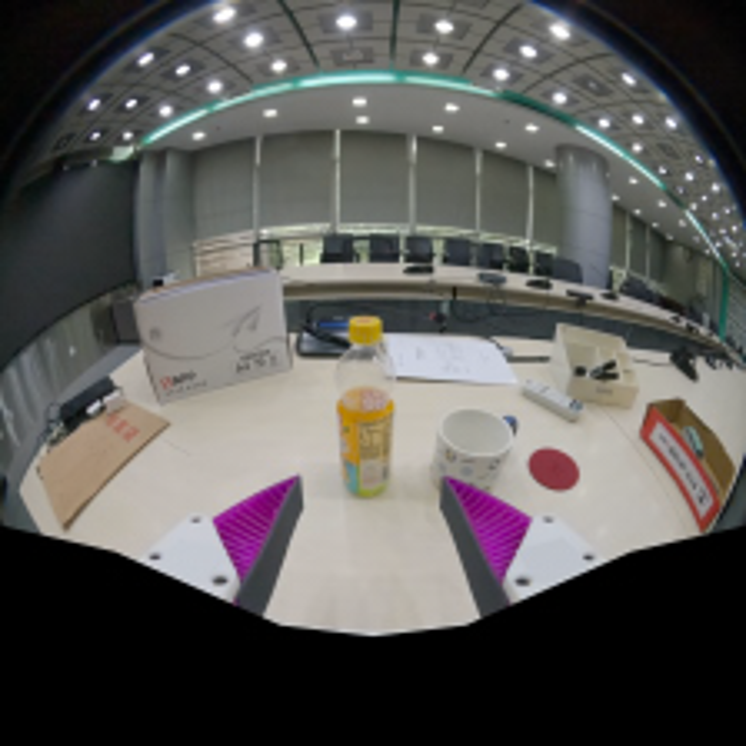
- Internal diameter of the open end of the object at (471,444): 8.7 cm
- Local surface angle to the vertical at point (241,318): 2 degrees
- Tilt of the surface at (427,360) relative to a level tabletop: 2 degrees
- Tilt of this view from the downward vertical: 63 degrees
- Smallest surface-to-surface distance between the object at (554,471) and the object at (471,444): 5.6 cm
